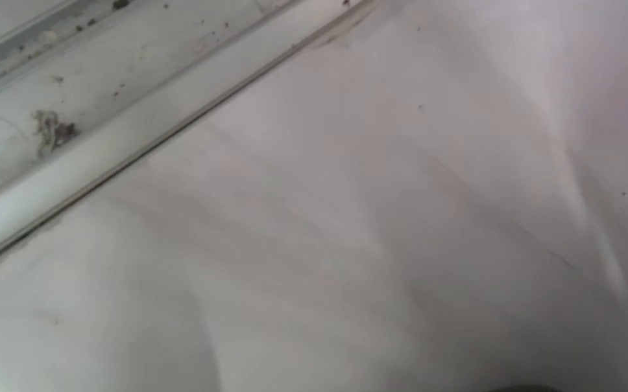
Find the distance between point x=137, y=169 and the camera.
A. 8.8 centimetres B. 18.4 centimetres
A
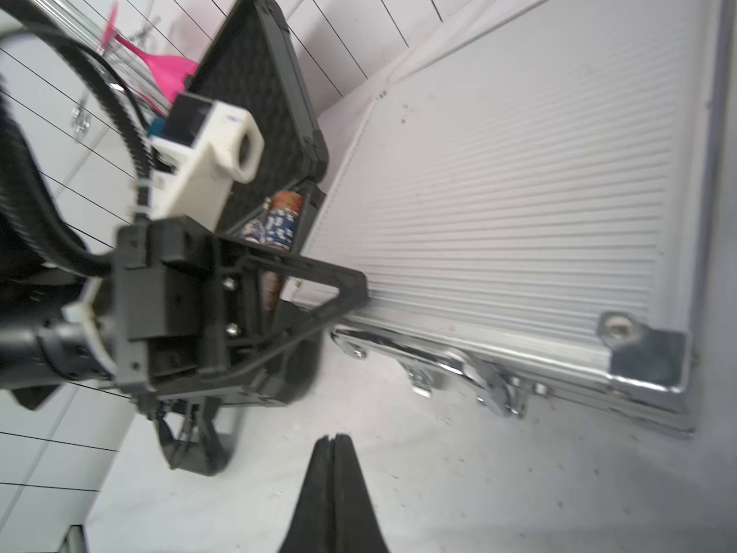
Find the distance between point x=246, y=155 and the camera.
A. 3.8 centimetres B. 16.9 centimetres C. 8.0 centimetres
B
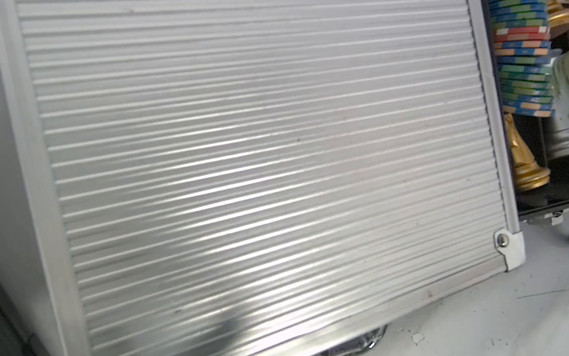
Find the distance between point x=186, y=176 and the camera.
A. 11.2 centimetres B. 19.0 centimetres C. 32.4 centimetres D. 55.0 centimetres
A
